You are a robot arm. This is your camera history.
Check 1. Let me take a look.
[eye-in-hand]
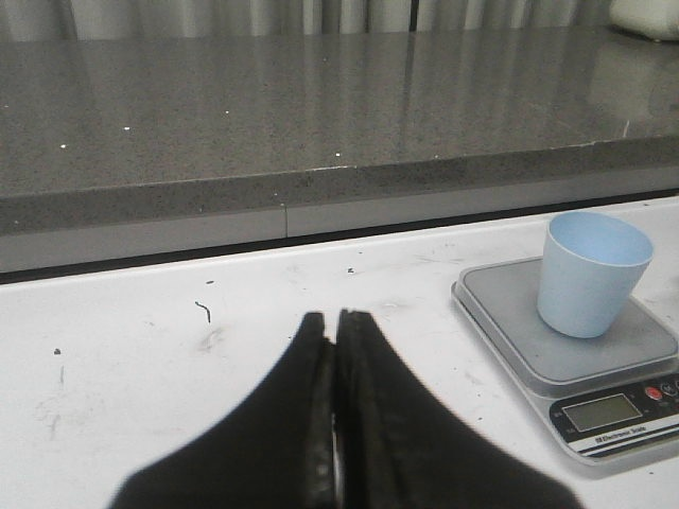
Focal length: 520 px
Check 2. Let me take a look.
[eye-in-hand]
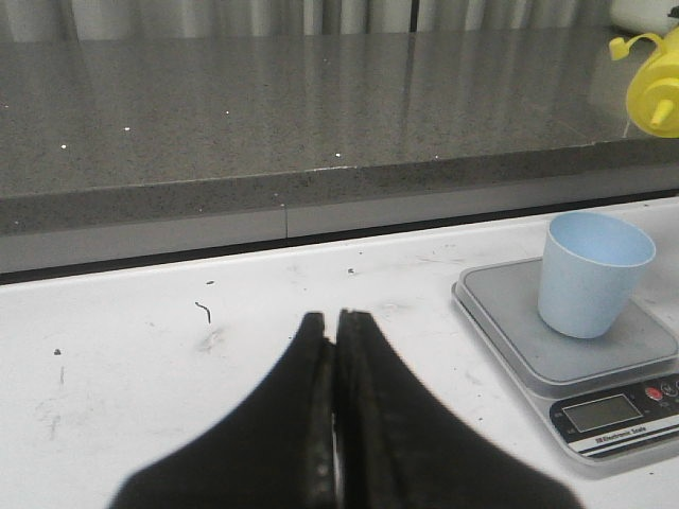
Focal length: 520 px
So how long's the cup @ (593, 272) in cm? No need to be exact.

10 cm

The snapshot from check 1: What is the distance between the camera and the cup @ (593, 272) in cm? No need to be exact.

37 cm

